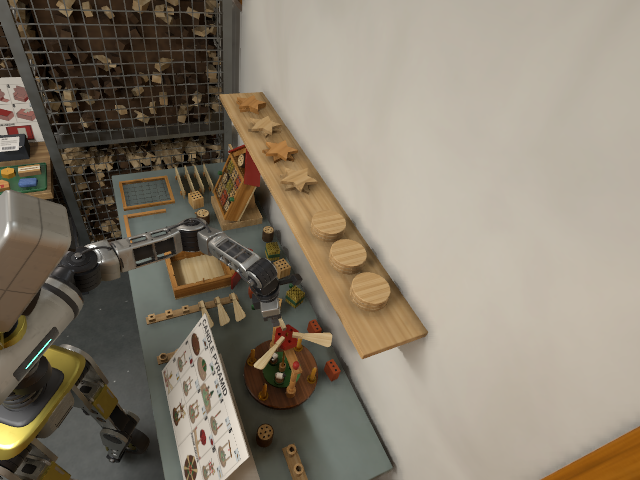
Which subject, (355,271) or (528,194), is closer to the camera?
(528,194)

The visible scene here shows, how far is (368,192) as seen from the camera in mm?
1085

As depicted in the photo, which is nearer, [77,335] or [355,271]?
[355,271]

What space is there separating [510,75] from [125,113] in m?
1.767

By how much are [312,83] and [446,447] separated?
3.517 feet

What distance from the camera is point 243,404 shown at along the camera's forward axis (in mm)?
1293

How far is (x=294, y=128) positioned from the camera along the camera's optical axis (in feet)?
4.768

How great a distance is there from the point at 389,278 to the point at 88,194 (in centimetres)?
182.8

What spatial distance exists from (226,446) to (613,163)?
992 millimetres

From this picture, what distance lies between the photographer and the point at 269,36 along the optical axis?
1495 mm

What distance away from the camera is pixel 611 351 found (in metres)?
0.577

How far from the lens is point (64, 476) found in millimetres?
1192

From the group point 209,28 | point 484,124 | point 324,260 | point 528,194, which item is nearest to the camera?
point 528,194

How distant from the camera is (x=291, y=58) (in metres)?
1.359

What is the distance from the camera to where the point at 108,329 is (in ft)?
7.340

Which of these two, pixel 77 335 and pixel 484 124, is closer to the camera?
pixel 484 124

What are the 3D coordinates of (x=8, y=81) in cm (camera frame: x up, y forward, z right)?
(75.1, 193.4, -147.5)

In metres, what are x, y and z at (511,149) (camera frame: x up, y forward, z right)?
(0.146, 0.660, 0.310)

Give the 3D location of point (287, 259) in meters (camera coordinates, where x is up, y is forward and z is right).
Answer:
(-0.084, 1.752, -0.139)

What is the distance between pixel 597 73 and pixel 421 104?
0.348 metres

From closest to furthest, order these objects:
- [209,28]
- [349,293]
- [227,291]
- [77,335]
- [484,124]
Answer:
[484,124] < [349,293] < [227,291] < [209,28] < [77,335]

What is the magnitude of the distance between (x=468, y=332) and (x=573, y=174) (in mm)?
389

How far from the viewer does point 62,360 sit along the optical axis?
1141 millimetres
